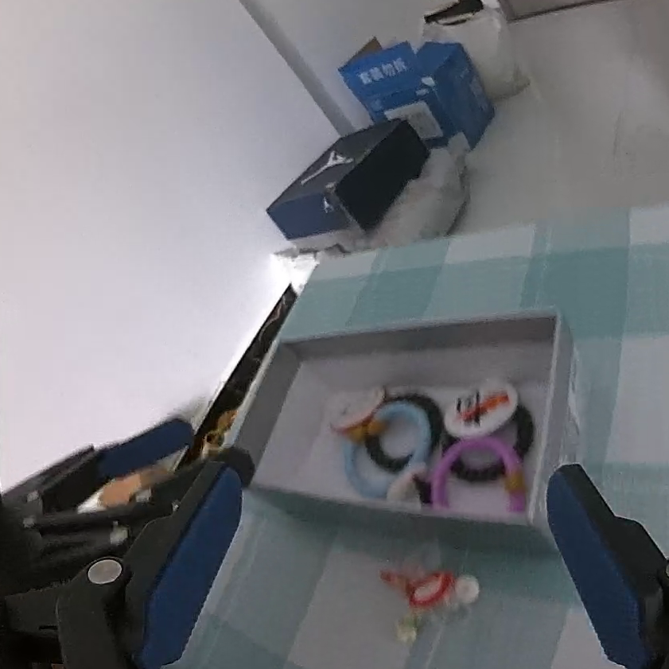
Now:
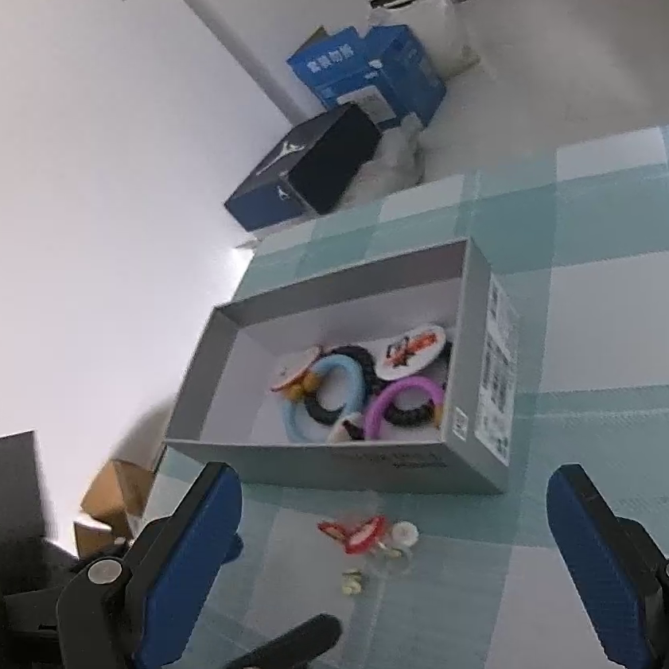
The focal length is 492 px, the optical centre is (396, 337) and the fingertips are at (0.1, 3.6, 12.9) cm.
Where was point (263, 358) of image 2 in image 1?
[322, 392]
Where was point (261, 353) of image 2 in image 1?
[320, 387]
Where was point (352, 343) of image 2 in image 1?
[419, 389]
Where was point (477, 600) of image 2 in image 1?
[531, 654]
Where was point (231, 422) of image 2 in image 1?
[287, 457]
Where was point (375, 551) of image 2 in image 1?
[438, 605]
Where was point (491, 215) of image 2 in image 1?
[563, 274]
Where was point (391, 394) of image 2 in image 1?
[460, 449]
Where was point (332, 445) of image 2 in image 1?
[404, 502]
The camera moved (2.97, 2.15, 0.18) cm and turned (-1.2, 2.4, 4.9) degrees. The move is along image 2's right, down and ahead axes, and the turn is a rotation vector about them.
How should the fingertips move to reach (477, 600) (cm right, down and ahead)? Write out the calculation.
Same point in image 1: (531, 654)
Lens distortion: too large to triangulate
Depth ~ 18.1 cm
Right of the camera ~ 3.4 cm
Down from the camera ~ 10.9 cm
Offset = (right, down, depth) - fingertips = (3.4, 10.9, 18.1) - (0.1, 3.6, 12.9) = (3.3, 7.3, 5.2) cm
Would the fingertips close on that exact spot? no
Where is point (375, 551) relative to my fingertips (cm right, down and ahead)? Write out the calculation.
Same point in image 1: (438, 605)
Lens distortion: too large to triangulate
Depth ~ 21.9 cm
Right of the camera ~ -1.0 cm
Down from the camera ~ 10.2 cm
Offset = (right, down, depth) - fingertips = (-1.0, 10.2, 21.9) - (0.1, 3.6, 12.9) = (-1.1, 6.6, 9.0) cm
Would the fingertips close on that exact spot? no
